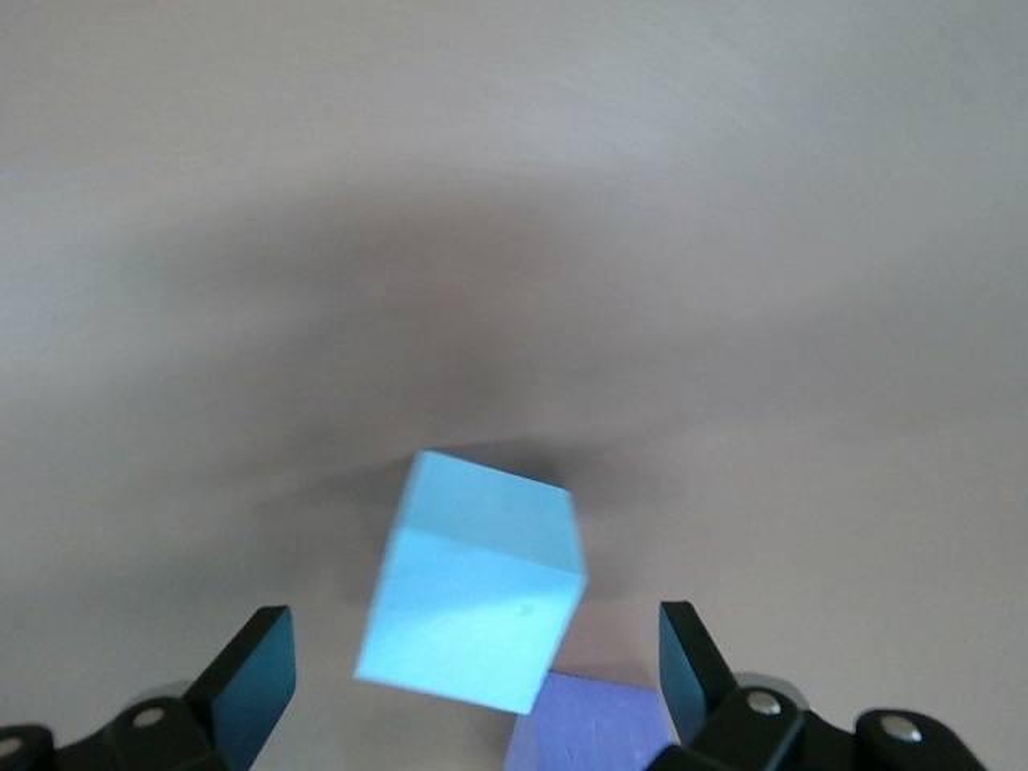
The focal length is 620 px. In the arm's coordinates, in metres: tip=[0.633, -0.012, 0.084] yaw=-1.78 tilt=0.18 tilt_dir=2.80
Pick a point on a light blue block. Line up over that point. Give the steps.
Light blue block: pixel (479, 590)
Where the gripper would land: (488, 513)
Offset right in the image ~ -0.003 m
Offset up in the image ~ -0.021 m
Image right, in the arm's axes = (cos(yaw), sin(yaw)) = (cos(-1.78), sin(-1.78)) = (-0.208, -0.978)
Image up, in the arm's axes = (-sin(yaw), cos(yaw)) = (0.978, -0.208)
Move = offset right * image right + offset up * image up = -0.003 * (-0.208, -0.978) + (-0.021) * (0.978, -0.208) = (-0.020, 0.007) m
New position = tip + move = (0.633, -0.012) + (-0.020, 0.007) = (0.613, -0.005) m
Distance to move = sqrt((-0.020)**2 + 0.007**2) = 0.021 m
Already lined up (within 0.02 m)? 0.021 >= 0.02, so no
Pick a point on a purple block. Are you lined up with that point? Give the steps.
Purple block: pixel (587, 723)
Where the gripper would land: (488, 513)
Offset right in the image ~ 0.038 m
Offset up in the image ~ -0.106 m
Image right, in the arm's axes = (cos(yaw), sin(yaw)) = (cos(-1.78), sin(-1.78)) = (-0.208, -0.978)
Image up, in the arm's axes = (-sin(yaw), cos(yaw)) = (0.978, -0.208)
Move = offset right * image right + offset up * image up = 0.038 * (-0.208, -0.978) + (-0.106) * (0.978, -0.208) = (-0.112, -0.015) m
New position = tip + move = (0.633, -0.012) + (-0.112, -0.015) = (0.521, -0.027) m
Distance to move = sqrt((-0.112)**2 + (-0.015)**2) = 0.113 m
Lined up (within 0.02 m)? 0.113 >= 0.02, so no
